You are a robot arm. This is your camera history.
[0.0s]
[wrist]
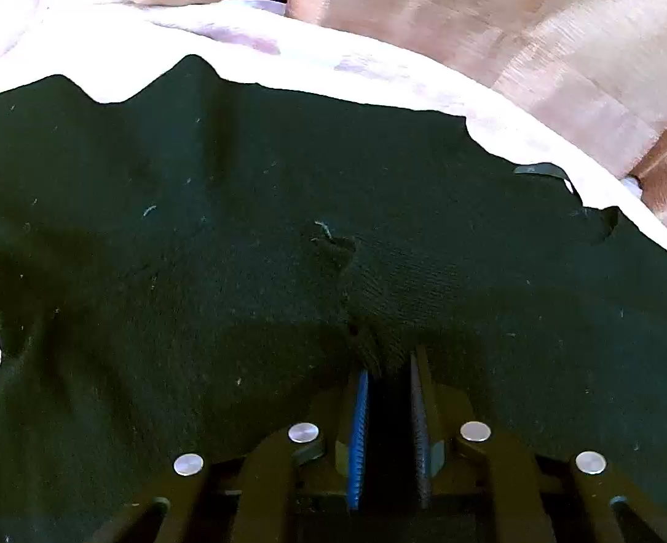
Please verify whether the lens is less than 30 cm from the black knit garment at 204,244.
Yes.
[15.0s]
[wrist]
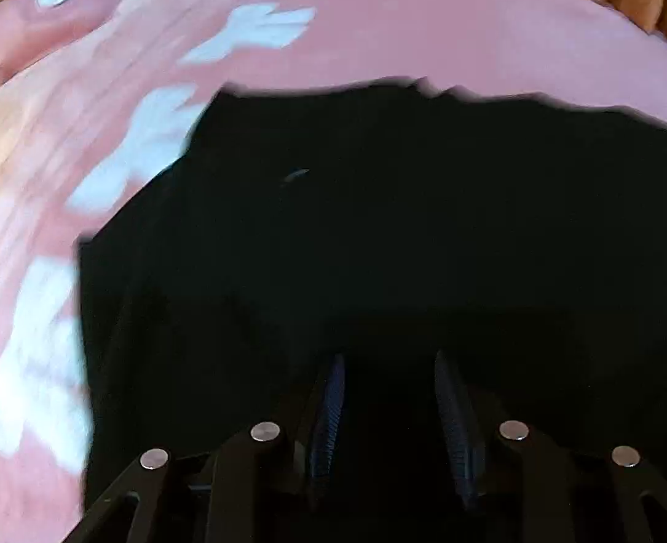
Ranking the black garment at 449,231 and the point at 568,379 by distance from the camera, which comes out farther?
The black garment at 449,231, by depth.
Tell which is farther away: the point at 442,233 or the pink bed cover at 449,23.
The pink bed cover at 449,23, I'd say.
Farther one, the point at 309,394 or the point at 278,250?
The point at 278,250 is more distant.
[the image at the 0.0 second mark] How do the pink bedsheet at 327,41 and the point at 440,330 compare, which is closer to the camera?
The point at 440,330 is closer to the camera.
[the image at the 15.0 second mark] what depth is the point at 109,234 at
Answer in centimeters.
It's about 16.5 cm away.
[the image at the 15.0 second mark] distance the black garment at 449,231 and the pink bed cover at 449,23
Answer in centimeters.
Looks like 21.3 cm.
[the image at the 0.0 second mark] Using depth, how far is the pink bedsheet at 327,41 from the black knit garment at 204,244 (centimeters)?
Somewhere around 15.7 cm.
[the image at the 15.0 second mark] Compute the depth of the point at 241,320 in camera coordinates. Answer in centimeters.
The point at 241,320 sits about 13.8 cm away.
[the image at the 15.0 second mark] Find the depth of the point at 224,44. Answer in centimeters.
It's about 25.1 cm away.
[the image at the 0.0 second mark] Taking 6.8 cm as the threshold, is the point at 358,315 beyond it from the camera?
Yes.
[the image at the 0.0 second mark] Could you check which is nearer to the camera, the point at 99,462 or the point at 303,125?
The point at 99,462.
